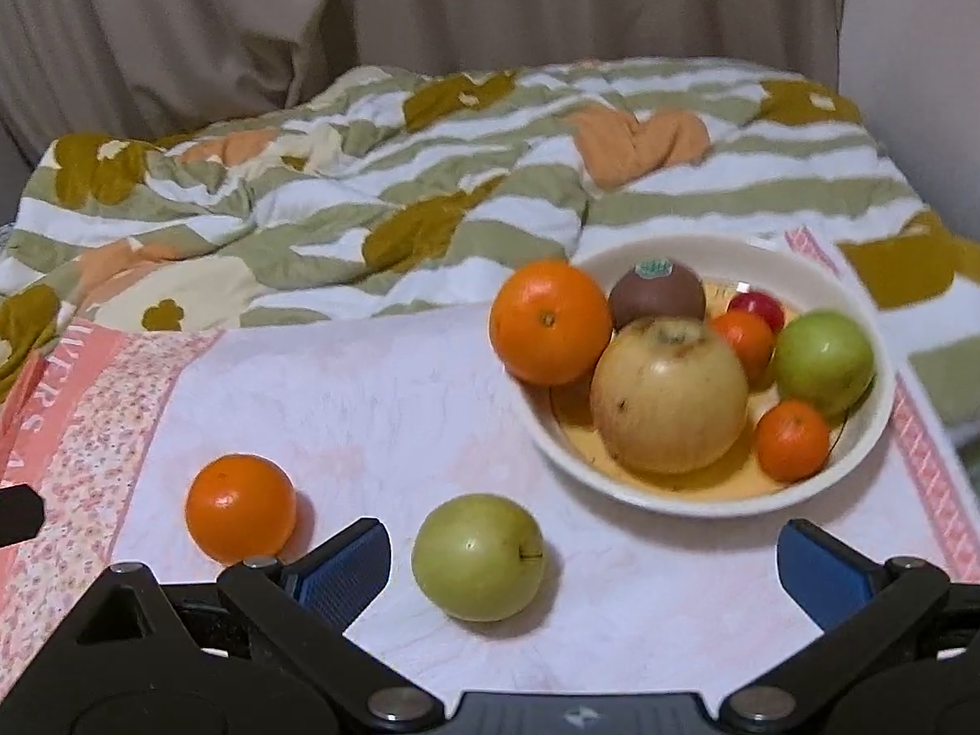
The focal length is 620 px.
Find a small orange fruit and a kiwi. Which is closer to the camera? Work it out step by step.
Small orange fruit: pixel (550, 319), depth ~ 27.6 cm
Kiwi: pixel (660, 286), depth ~ 32.4 cm
Depths: 27.6 < 32.4
Closer to the camera: small orange fruit
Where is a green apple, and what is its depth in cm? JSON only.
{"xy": [476, 562], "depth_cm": 22.8}
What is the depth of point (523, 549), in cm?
23.4
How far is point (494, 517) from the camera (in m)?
0.236
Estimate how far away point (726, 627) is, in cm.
24.1
